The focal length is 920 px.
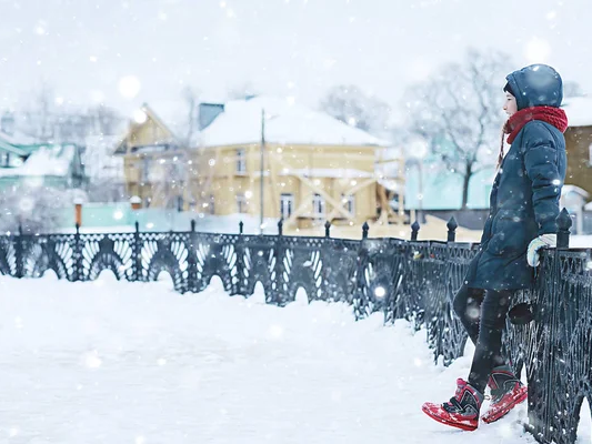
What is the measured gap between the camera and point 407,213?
204ft

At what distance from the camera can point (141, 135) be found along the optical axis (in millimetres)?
58017

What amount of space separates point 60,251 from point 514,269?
56.1 feet

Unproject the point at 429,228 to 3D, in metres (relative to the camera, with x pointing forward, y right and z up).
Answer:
(50.59, 7.30, -0.33)

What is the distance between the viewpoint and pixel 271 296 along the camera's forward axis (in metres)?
15.3

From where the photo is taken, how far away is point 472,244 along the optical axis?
721cm

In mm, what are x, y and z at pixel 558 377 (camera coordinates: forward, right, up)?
(5036, 1427, -850)

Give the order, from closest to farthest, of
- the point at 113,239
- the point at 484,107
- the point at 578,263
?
the point at 578,263 < the point at 113,239 < the point at 484,107

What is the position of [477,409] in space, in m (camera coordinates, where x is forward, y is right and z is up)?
(5.61, 1.10, -1.14)

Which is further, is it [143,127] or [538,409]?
[143,127]

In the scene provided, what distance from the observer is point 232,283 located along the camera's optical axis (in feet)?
54.7

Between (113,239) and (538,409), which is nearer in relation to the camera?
(538,409)

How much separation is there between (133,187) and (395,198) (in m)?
17.3

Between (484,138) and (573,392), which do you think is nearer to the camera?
(573,392)

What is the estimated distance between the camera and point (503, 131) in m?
5.79

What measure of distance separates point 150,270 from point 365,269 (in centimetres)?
853

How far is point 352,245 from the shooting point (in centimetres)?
1260

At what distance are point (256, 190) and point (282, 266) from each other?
3543 centimetres

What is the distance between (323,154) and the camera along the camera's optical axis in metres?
50.6

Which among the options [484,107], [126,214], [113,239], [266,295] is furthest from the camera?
[484,107]

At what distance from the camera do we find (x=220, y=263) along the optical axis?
1708 centimetres

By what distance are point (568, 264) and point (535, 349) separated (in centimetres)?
85

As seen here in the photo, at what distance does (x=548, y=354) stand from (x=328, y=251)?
8.50 m
